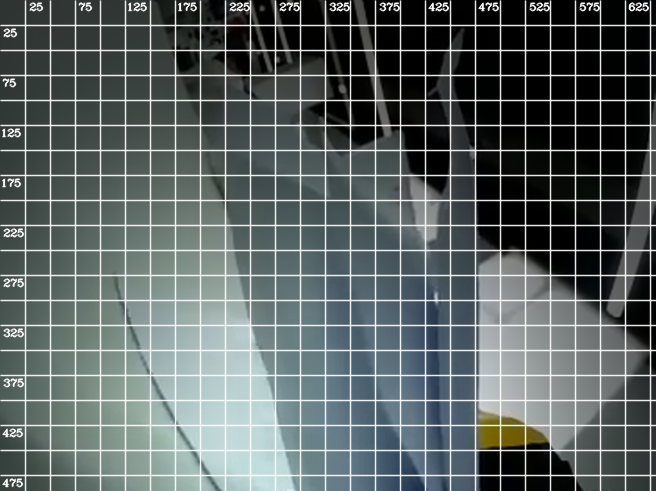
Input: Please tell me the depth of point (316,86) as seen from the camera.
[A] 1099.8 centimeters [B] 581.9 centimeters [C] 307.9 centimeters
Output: [B]
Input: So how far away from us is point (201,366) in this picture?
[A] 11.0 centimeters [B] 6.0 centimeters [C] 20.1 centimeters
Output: [C]
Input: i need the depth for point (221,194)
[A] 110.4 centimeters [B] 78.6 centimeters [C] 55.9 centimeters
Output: [B]
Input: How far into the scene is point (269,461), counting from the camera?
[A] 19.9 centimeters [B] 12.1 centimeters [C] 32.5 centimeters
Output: [A]
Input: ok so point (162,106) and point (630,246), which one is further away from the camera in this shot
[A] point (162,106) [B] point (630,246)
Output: [B]
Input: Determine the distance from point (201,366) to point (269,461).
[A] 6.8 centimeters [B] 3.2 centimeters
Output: [A]
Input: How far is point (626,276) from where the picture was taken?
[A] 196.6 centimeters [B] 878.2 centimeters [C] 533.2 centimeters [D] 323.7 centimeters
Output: [A]
